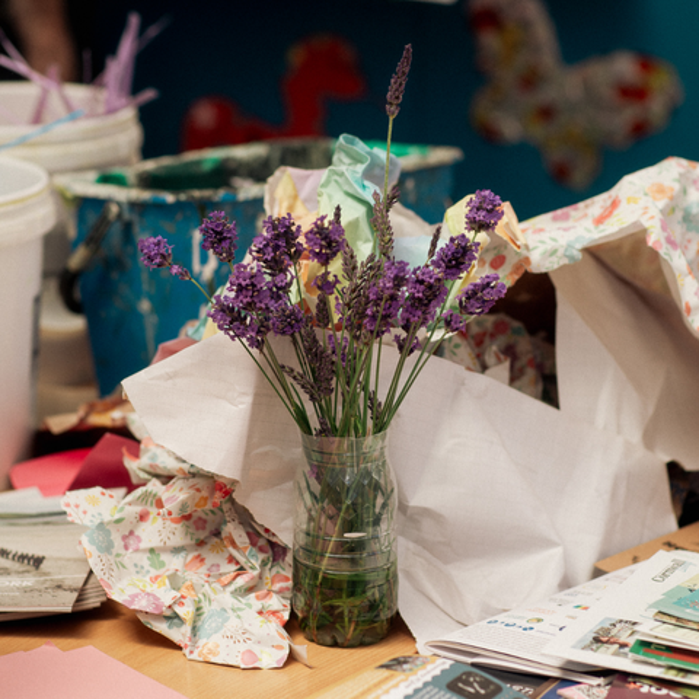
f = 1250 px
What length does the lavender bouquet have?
approximately 33.8 cm
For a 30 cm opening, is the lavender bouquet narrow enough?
yes
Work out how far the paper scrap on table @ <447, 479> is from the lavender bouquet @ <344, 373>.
approximately 12.2 cm
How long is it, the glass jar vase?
approximately 12.0 cm
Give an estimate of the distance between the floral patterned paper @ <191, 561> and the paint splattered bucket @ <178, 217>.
approximately 43.1 cm
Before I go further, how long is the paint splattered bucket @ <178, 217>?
approximately 38.3 cm
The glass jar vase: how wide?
approximately 5.8 cm
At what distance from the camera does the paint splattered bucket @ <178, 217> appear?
approximately 112.3 cm
